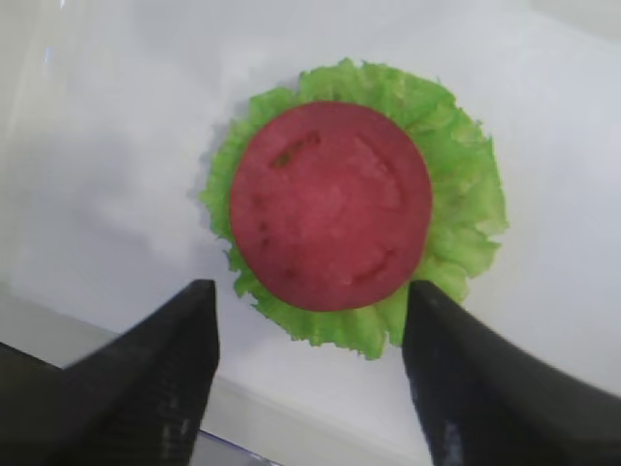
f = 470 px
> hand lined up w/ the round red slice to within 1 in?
Yes
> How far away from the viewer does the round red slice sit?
Its depth is about 7.0 in.
